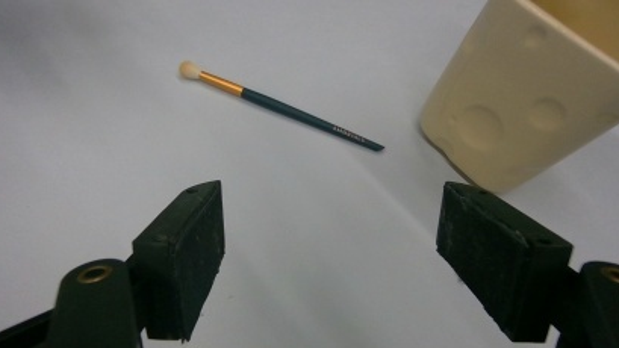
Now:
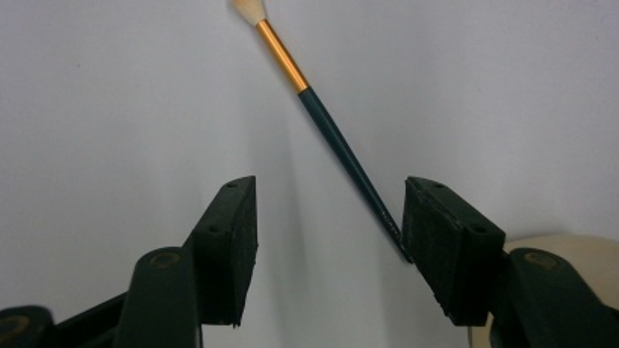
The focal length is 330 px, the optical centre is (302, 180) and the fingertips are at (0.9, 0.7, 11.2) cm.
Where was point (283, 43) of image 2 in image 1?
[218, 80]
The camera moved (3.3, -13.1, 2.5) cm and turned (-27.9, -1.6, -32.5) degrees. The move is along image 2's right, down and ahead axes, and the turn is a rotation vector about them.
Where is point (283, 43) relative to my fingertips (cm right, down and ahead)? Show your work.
Same point in image 1: (218, 80)
Lens distortion: small
Without the rotation = (218, 80) rotated by (27.9, 1.6, 32.5) degrees = (346, -181)
Shift in y = -181 − 43 = -224 px
Pixels from centre = -181 − 180 = -361 px
Depth = (focal length × move down − pixels from centre × move ahead) ÷ shift = (330 × (-13.1) − (-361) × 2.5) ÷ (-224) = (-4323 − (-902.5)) ÷ (-224) = -3420.5 ÷ (-224) = 15.3 cm
Right of the camera = (x − centre x) × depth ÷ focal length = (283 − 302) × 15.3 ÷ 330 = -0.9 cm
Down from the camera = (y − centre y) × depth ÷ focal length = (43 − 180) × 15.3 ÷ 330 = -6.4 cm
From the fingertips = (right, down, depth) − fingertips = (-0.9, -6.4, 15.3) − (0.9, 0.7, 11.2) = (-1.8, -7.1, 4.1) cm
Would the fingertips close on that exact spot? no
